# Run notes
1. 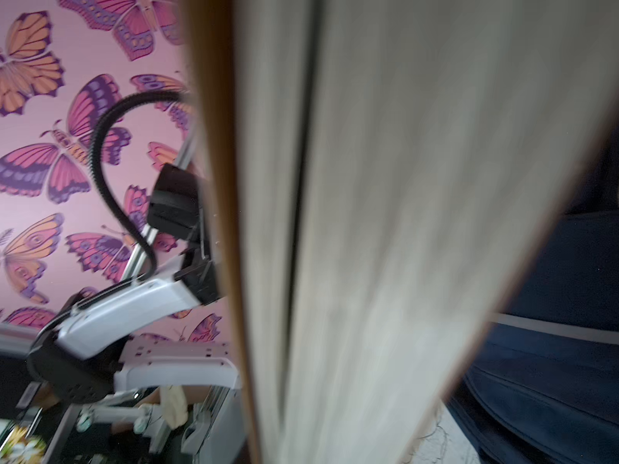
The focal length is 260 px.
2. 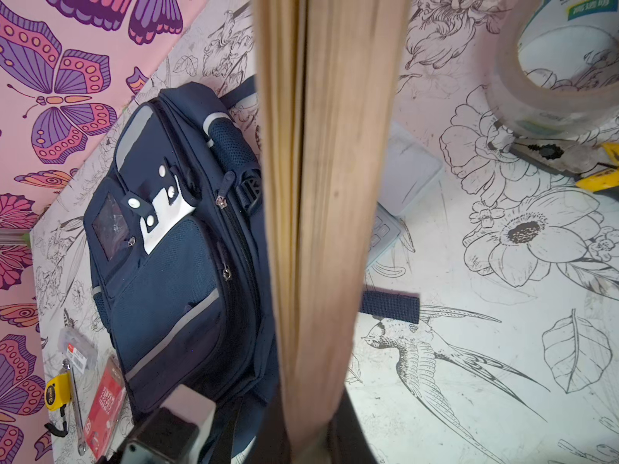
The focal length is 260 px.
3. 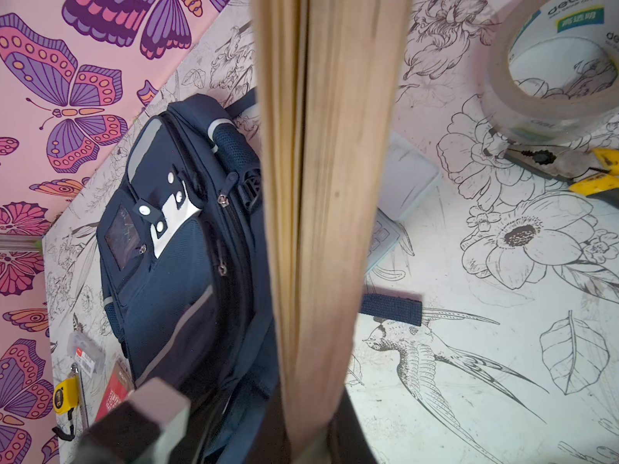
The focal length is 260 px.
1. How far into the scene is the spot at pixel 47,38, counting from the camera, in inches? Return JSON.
{"value_in": 16.1}
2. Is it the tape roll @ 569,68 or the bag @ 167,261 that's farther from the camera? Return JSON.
{"value": "bag"}
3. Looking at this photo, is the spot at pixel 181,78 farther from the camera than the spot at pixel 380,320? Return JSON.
{"value": true}
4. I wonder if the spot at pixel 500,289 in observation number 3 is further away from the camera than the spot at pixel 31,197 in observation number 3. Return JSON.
{"value": false}
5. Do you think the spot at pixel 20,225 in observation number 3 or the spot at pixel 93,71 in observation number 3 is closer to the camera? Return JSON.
{"value": "spot at pixel 93,71 in observation number 3"}
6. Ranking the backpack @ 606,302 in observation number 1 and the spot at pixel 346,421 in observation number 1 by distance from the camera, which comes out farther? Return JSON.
{"value": "backpack @ 606,302 in observation number 1"}
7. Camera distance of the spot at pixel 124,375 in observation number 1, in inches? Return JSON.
{"value_in": 15.5}
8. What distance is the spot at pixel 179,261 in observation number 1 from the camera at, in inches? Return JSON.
{"value_in": 14.0}
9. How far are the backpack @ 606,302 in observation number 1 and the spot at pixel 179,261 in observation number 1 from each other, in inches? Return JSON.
{"value_in": 17.1}
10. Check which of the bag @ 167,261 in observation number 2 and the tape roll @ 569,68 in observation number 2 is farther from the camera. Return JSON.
{"value": "bag"}
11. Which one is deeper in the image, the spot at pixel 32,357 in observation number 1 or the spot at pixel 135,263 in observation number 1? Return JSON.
{"value": "spot at pixel 135,263 in observation number 1"}
